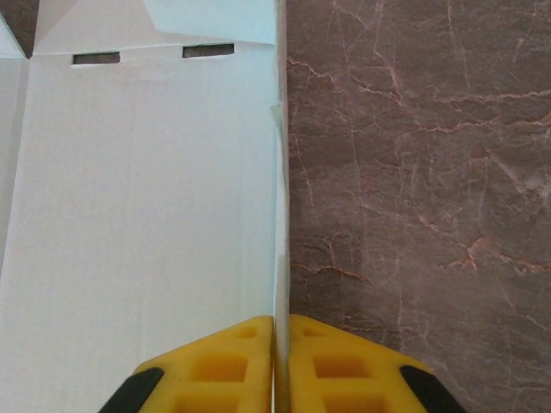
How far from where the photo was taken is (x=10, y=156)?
0.126 metres

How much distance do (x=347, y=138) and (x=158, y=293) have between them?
8.2 cm

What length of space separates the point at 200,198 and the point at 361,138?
5.9 cm

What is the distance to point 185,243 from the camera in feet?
0.373

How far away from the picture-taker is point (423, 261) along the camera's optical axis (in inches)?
4.17

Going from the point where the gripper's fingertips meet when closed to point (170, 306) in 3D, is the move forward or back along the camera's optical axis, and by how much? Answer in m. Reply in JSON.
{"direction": "forward", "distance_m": 0.018}

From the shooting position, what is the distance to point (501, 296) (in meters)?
0.102

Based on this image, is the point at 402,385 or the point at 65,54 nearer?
the point at 402,385

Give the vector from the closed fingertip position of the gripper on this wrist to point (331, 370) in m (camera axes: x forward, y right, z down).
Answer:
(-0.021, 0.011, 0.001)

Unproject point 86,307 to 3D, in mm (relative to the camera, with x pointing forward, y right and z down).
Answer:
(114, -66, 35)

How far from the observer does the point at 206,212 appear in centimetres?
11.5

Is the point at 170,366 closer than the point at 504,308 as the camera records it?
Yes

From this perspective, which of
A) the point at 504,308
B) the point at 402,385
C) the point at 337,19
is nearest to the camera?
the point at 402,385

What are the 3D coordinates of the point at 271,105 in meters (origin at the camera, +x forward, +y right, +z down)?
(0.119, -0.003, -0.035)

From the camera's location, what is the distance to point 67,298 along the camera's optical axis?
0.115m

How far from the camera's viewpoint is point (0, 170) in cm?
12.5

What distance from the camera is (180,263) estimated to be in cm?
11.3

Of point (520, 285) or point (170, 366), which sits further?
point (520, 285)

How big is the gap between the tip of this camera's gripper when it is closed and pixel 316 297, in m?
0.019

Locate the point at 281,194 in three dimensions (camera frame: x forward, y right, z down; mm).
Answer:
(113, 1, -3)

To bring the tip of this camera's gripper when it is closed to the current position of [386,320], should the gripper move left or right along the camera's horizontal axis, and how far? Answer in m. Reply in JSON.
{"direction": "right", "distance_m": 0.033}

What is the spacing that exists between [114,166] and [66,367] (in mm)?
70

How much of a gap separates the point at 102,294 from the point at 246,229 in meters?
0.054

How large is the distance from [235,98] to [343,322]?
0.084 m

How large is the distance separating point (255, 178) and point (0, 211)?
0.095 m

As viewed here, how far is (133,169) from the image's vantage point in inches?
4.72

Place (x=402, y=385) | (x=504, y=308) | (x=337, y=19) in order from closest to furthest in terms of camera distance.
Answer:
(x=402, y=385), (x=504, y=308), (x=337, y=19)
